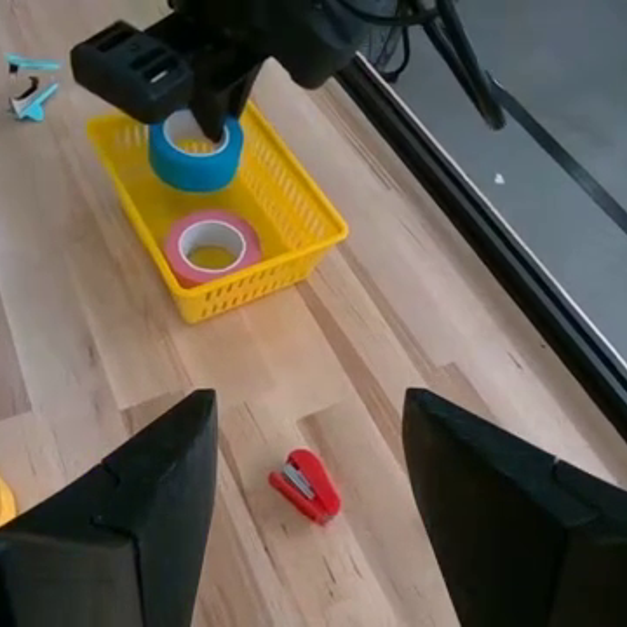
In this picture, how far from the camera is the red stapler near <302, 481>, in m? 0.298 m
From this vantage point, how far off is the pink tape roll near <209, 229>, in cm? 36.8 cm
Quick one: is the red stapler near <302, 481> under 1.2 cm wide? No
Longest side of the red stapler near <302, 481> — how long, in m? 0.035 m
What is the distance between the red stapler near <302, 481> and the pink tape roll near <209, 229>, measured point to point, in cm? 16.9 cm
